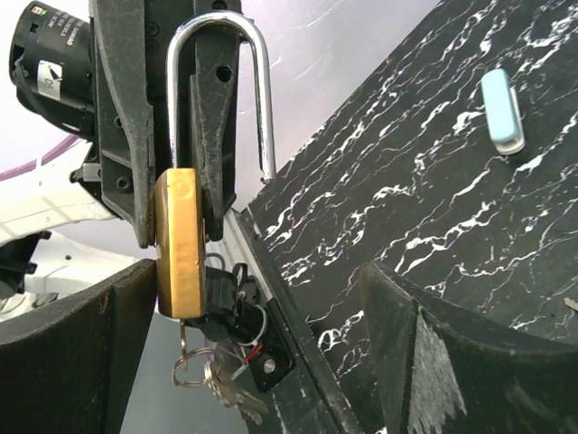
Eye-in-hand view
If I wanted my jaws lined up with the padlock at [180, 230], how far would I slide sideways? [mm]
left: 21 mm
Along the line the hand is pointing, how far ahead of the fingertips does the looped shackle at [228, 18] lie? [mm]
104 mm
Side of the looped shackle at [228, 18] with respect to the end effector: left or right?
left
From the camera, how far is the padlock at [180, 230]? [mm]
117 mm
